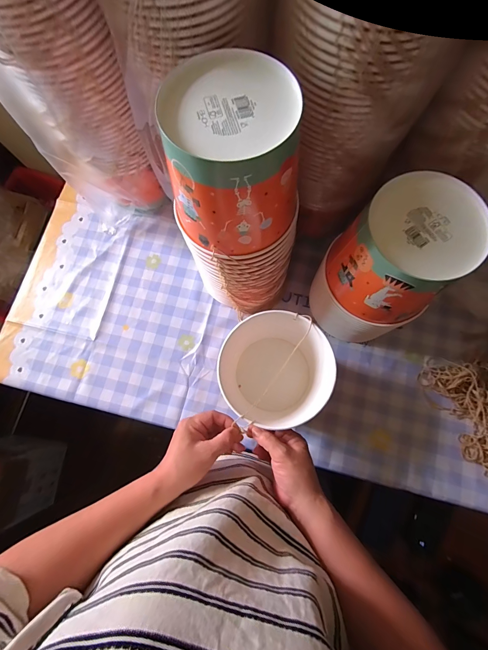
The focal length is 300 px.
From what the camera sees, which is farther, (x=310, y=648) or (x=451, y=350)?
(x=451, y=350)

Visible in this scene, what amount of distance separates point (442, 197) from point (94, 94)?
44.9 cm

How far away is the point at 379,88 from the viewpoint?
288 mm

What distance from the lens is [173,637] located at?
180 millimetres

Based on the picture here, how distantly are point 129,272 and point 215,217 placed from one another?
364mm

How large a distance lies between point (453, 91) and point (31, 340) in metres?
0.743

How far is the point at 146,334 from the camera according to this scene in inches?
22.86

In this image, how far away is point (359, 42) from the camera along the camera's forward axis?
0.837 ft

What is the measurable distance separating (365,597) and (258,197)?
41.8 cm

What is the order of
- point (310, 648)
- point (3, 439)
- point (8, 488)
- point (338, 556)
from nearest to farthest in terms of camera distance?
1. point (310, 648)
2. point (338, 556)
3. point (8, 488)
4. point (3, 439)

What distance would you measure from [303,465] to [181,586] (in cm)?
20.6

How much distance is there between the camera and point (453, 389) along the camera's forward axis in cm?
51.9

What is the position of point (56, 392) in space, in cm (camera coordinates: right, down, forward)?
(-35.1, 12.7, 55.7)

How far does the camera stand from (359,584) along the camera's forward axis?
31.0 cm

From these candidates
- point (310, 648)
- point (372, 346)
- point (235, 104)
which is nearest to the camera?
point (310, 648)

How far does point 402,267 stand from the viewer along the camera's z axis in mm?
313

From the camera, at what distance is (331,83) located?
0.297 m

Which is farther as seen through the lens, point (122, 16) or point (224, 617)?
point (122, 16)

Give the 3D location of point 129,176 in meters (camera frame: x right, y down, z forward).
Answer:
(-0.205, -0.267, 0.532)

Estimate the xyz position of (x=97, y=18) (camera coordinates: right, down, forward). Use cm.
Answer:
(-16.4, -34.3, 33.4)

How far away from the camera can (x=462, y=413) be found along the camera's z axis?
514 mm

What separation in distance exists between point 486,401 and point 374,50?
0.530 m

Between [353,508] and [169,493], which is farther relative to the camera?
[353,508]
